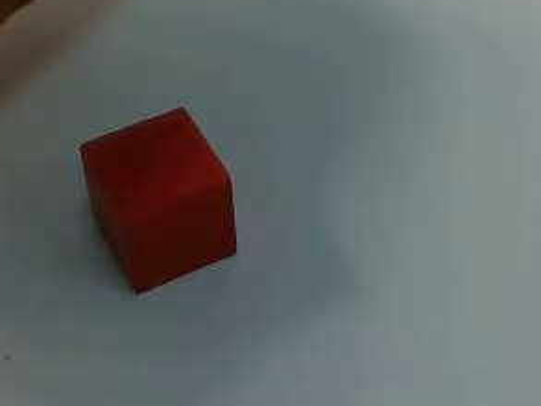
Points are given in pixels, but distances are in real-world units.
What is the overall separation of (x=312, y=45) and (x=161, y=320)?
194 mm

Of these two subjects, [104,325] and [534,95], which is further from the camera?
[534,95]

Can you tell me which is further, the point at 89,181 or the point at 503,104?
the point at 503,104

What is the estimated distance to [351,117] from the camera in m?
0.56

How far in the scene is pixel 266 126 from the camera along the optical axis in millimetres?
561

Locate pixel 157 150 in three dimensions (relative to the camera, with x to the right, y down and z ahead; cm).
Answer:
(-4.7, -2.2, 47.4)

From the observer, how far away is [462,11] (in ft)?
2.04

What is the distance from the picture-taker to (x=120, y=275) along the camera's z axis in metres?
0.50

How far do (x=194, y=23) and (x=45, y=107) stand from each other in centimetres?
9.8

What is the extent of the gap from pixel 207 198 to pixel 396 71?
16.8 cm

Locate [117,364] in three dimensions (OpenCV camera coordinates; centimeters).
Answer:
(-6.3, 6.7, 46.6)

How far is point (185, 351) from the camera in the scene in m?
0.47

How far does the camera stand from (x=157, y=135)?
481 millimetres

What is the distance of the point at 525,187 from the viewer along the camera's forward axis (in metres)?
0.53

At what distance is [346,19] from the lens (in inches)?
24.28

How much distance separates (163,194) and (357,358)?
0.10m

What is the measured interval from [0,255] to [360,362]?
0.17 meters

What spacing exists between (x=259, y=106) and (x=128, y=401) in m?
0.18

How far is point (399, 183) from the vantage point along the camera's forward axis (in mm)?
534

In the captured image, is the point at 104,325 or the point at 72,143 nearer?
the point at 104,325

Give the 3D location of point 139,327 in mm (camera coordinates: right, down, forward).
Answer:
(-56, 53, 478)
